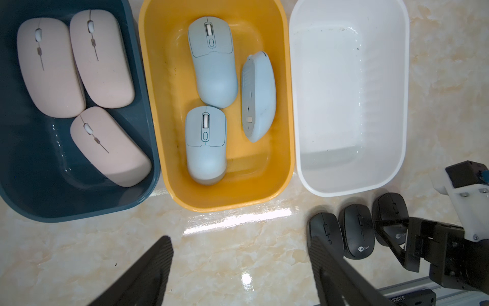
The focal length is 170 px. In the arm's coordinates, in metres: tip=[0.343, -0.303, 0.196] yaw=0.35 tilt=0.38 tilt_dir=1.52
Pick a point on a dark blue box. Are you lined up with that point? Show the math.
Dark blue box: pixel (79, 212)
Going straight down, the gripper lands at: (225, 173)
Error right in the picture ≈ -0.168 m
Error up in the picture ≈ -0.027 m
Picture right, in the arm's axes = (cos(yaw), sin(yaw)) = (cos(0.35), sin(0.35)) = (0.939, 0.343)
Picture up, in the arm's axes = (-sin(yaw), cos(yaw)) = (-0.343, 0.939)
Move = error right · picture right + error up · picture up = -0.168 · (0.939, 0.343) + (-0.027) · (-0.343, 0.939) = (-0.148, -0.083) m
Goal = tip + move = (0.343, -0.303) + (-0.148, -0.083) = (0.195, -0.386) m
Distance to move = √((-0.148)² + (-0.083)²) = 0.170 m
Lined up (within 0.02 m)? 0.170 ≥ 0.02, so no
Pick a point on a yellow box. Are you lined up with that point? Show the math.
Yellow box: pixel (230, 204)
Going straight down, the gripper lands at: (225, 173)
Error right in the picture ≈ 0.004 m
Error up in the picture ≈ -0.028 m
Picture right, in the arm's axes = (cos(yaw), sin(yaw)) = (cos(0.35), sin(0.35)) = (0.939, 0.343)
Picture up, in the arm's axes = (-sin(yaw), cos(yaw)) = (-0.343, 0.939)
Move = error right · picture right + error up · picture up = 0.004 · (0.939, 0.343) + (-0.028) · (-0.343, 0.939) = (0.013, -0.025) m
Goal = tip + move = (0.343, -0.303) + (0.013, -0.025) = (0.356, -0.328) m
Distance to move = √(0.013² + (-0.025)²) = 0.028 m
Lined up (within 0.02 m)? 0.028 ≥ 0.02, so no
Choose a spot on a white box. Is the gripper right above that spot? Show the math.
White box: pixel (346, 189)
Going straight down, the gripper lands at: (225, 173)
Error right in the picture ≈ 0.167 m
Error up in the picture ≈ -0.018 m
Picture right, in the arm's axes = (cos(yaw), sin(yaw)) = (cos(0.35), sin(0.35)) = (0.939, 0.343)
Picture up, in the arm's axes = (-sin(yaw), cos(yaw)) = (-0.343, 0.939)
Move = error right · picture right + error up · picture up = 0.167 · (0.939, 0.343) + (-0.018) · (-0.343, 0.939) = (0.163, 0.040) m
Goal = tip + move = (0.343, -0.303) + (0.163, 0.040) = (0.506, -0.263) m
Distance to move = √(0.163² + 0.040²) = 0.168 m
Lined up (within 0.02 m)? 0.168 ≥ 0.02, so no
